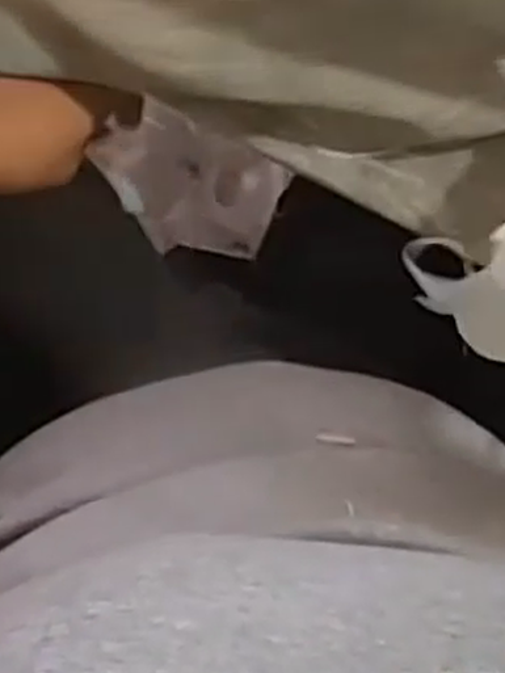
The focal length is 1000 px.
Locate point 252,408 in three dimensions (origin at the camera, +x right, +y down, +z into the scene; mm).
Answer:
(0, 27, 384)

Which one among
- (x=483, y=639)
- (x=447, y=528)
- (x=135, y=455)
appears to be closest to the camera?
(x=483, y=639)

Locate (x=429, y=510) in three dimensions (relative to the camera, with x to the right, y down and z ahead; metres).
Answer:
(0.062, 0.061, 0.352)

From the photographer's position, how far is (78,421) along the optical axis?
40.9 cm

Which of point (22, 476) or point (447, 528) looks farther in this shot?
point (22, 476)

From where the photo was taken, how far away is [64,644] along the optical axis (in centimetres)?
22.8

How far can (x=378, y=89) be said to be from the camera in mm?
428

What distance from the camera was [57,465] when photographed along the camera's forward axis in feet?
1.297

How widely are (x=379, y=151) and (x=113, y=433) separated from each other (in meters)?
0.181

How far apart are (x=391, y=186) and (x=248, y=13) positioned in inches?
4.07

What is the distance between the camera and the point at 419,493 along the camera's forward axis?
1.182ft

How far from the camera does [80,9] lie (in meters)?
0.412

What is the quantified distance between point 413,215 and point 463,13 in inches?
3.92

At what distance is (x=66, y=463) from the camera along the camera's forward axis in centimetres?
39.4

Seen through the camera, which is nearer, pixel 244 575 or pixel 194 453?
pixel 244 575

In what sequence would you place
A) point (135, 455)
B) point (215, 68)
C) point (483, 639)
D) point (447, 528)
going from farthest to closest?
point (215, 68)
point (135, 455)
point (447, 528)
point (483, 639)

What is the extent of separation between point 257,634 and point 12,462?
20.8 centimetres

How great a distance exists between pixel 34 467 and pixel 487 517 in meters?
0.177

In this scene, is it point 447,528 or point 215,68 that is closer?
point 447,528

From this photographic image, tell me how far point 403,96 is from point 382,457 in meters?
0.158

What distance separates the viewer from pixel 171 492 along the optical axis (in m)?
0.355

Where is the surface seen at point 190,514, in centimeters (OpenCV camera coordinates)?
(-2.1, 6.0, 33.7)

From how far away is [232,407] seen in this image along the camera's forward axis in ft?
1.258
